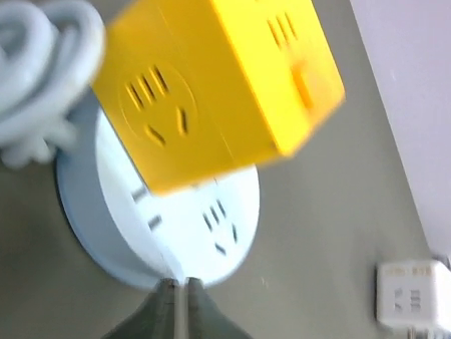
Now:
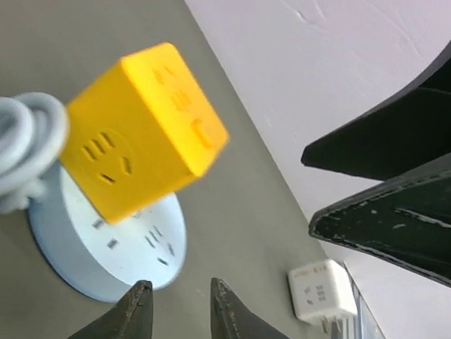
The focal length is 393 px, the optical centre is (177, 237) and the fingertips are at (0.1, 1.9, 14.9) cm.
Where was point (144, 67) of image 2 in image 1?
out of view
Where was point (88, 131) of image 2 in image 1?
[136, 63]
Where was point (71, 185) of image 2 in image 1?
[109, 135]
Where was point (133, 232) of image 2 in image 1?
[187, 208]
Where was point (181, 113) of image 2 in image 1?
[279, 50]
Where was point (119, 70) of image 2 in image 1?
out of view
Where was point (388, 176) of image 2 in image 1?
out of view
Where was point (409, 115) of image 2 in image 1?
out of view
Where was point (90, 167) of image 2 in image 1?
[135, 116]
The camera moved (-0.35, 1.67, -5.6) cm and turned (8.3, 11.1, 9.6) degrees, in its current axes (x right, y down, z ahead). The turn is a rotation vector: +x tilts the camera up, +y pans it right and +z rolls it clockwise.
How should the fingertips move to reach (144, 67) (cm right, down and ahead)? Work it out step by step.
In image 1: out of view, so can't triangulate
Depth ≈ 17.2 cm
Right of the camera = (x − centre x) × depth / focal length = (144 − 177) × 17.2 / 393 = -1.4 cm
Down from the camera = (y − centre y) × depth / focal length = (67 − 237) × 17.2 / 393 = -7.4 cm
From the fingertips = (right, down, depth) − fingertips = (-1.4, -7.4, 17.2) − (0.1, 1.9, 14.9) = (-1.5, -9.3, 2.3) cm
Between the fingers? no
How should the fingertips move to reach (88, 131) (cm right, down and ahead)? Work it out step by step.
In image 1: (136, 63)
Lens distortion: small
With the camera's turn undone = (136, 63) rotated by (-8.3, -11.1, -9.6) degrees = (37, 136)
Disparity in x = 37 − 88 = -51 px
Pixels from centre = 37 − 177 = -140 px
Depth = (focal length × move right − pixels from centre × move ahead) / disparity = (393 × (-0.35) − (-140) × (-5.6)) / (-51) = (-137.55 − 784) / (-51) = -921.55 / (-51) = 18.1 cm
Right of the camera = (x − centre x) × depth / focal length = (88 − 177) × 18.1 / 393 = -4.1 cm
Down from the camera = (y − centre y) × depth / focal length = (131 − 237) × 18.1 / 393 = -4.9 cm
From the fingertips = (right, down, depth) − fingertips = (-4.1, -4.9, 18.1) − (0.1, 1.9, 14.9) = (-4.2, -6.8, 3.2) cm
Between the fingers? no
